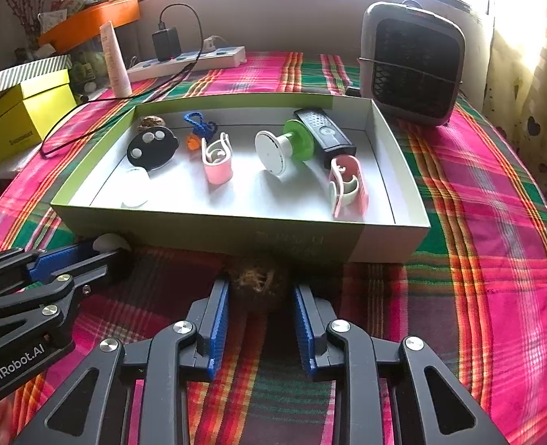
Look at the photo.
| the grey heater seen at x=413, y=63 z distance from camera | 184 millimeters |
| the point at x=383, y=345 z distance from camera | 73 millimeters |
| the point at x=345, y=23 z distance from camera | 408 millimeters |
